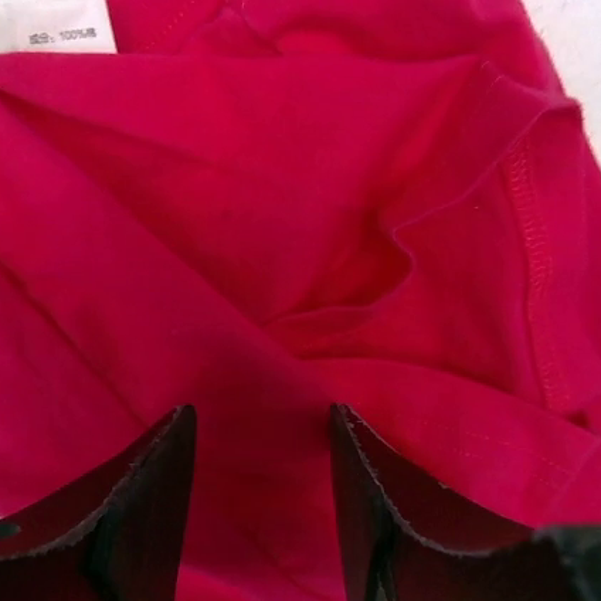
1. quick one: does the small white tag move right or left to get to the cloth near <323, 190>?
Right
2. Relative to where the small white tag is in the frame, is the cloth near <323, 190> up or down?
Down
3. would the gripper's fingertips end up short of the small white tag after going 100 millimetres forward? Reply YES or NO.
NO
